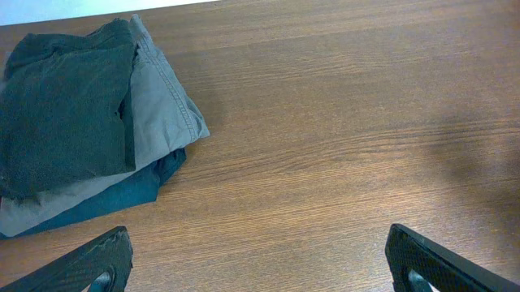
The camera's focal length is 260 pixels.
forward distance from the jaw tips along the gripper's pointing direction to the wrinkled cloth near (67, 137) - 19.1 cm.
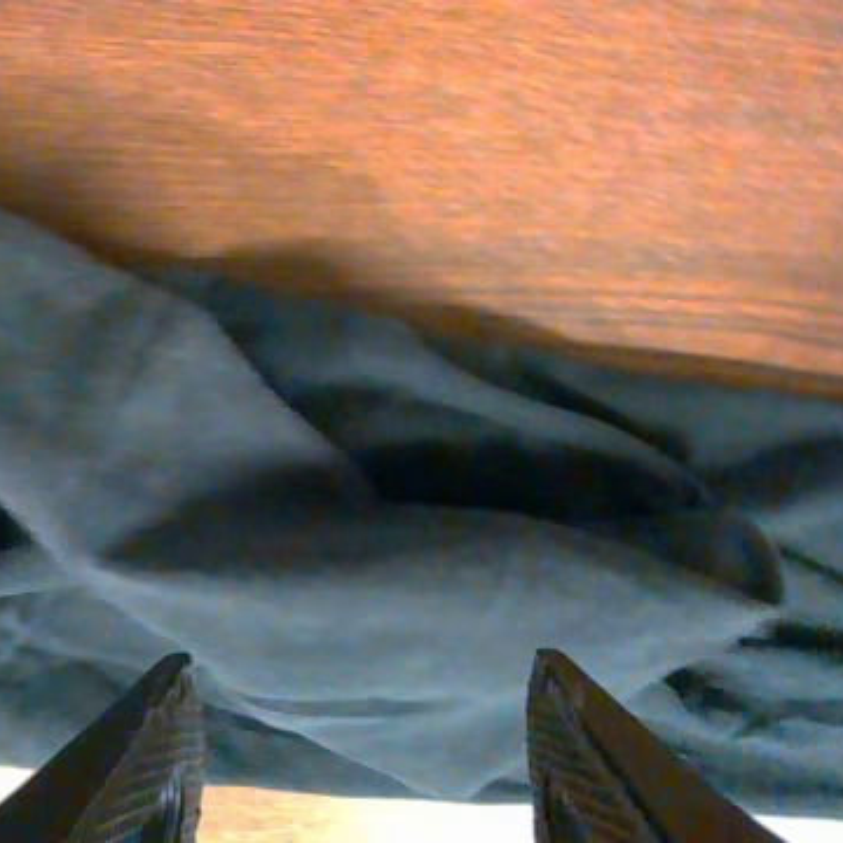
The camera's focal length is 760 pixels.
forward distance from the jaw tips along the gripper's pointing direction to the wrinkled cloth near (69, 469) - 9.7 cm.
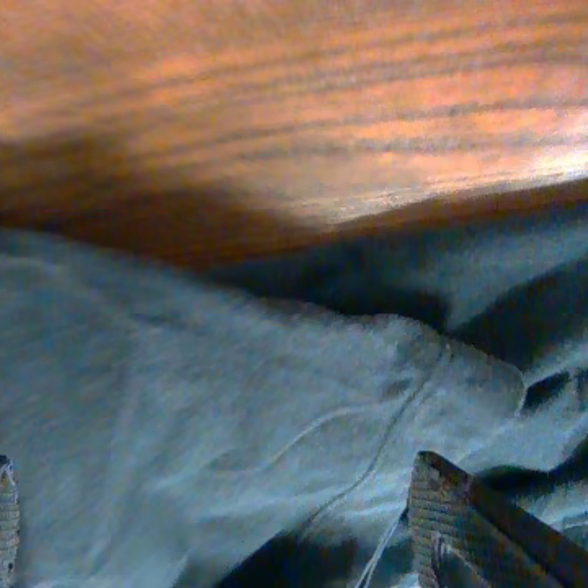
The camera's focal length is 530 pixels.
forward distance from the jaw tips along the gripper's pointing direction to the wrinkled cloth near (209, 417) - 6.5 cm.
